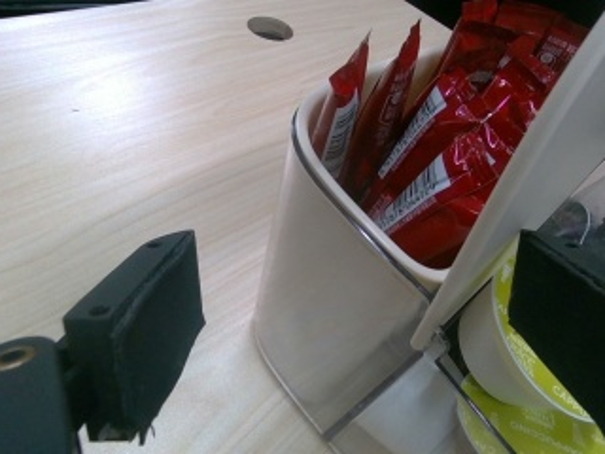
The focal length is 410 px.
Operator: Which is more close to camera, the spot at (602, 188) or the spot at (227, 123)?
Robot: the spot at (602, 188)
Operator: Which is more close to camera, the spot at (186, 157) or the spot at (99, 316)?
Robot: the spot at (99, 316)
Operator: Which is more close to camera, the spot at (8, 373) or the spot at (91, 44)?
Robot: the spot at (8, 373)
